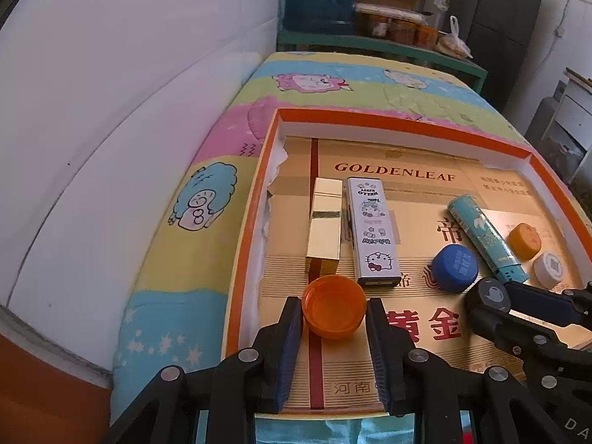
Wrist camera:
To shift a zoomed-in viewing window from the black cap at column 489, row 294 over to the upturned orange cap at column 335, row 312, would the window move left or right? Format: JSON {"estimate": "left"}
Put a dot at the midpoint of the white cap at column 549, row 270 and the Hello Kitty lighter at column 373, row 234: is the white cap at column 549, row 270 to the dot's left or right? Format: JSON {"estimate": "right"}
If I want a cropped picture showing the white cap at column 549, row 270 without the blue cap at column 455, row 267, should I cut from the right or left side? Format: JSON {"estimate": "left"}
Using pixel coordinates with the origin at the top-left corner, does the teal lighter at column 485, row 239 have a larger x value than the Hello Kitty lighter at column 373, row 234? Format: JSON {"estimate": "yes"}
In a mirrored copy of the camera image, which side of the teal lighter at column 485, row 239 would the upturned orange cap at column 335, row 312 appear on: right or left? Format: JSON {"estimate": "right"}
